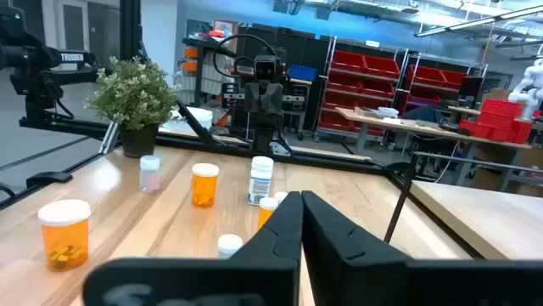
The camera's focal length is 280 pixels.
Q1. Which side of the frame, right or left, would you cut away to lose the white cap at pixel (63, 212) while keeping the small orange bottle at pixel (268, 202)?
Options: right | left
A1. left

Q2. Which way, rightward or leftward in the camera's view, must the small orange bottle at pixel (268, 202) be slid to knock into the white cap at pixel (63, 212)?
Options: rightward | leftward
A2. leftward

